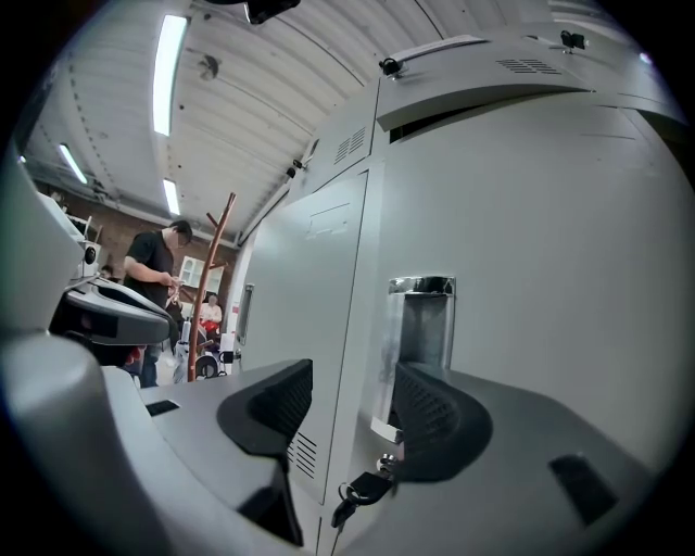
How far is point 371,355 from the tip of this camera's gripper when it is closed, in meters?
0.027

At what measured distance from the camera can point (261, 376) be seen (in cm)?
6.4

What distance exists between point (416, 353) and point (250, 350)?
26.0cm

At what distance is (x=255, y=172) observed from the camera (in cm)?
199.7

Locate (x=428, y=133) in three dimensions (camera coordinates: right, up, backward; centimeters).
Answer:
(8.2, 15.2, -12.9)

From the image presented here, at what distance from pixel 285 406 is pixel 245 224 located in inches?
176.22

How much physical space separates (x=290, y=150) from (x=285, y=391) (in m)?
2.421

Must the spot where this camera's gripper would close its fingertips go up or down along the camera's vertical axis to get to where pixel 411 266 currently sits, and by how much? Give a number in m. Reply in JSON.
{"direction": "up", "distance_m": 0.062}

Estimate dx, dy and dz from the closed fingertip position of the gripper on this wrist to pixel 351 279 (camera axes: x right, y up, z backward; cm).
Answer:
(0.9, 5.3, -4.1)

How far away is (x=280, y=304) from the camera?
0.208 metres

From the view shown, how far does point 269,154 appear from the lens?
1723 millimetres

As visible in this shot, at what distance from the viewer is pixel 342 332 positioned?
139 mm

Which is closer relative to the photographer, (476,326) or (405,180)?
(476,326)

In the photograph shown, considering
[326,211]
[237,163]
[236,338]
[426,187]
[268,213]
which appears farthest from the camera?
[268,213]

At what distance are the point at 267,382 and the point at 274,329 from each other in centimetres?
16.3

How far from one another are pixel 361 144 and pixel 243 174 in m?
2.793

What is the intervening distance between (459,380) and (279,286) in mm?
223

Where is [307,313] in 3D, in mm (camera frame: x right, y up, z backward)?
(-45, -37, -172)

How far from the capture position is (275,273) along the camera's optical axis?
239mm

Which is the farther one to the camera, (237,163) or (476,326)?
(237,163)

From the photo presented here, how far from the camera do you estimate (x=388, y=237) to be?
5.22 inches

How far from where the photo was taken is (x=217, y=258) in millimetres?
3529

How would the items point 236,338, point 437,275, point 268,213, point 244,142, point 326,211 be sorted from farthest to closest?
point 268,213, point 244,142, point 236,338, point 326,211, point 437,275

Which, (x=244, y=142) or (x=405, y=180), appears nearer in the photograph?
(x=405, y=180)

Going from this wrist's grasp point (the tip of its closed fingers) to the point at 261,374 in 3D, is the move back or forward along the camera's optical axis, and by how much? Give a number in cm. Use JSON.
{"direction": "back", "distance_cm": 4.0}

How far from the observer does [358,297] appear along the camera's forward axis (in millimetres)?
140

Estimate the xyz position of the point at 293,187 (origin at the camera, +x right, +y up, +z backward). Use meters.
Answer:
(-0.150, 0.248, -0.399)
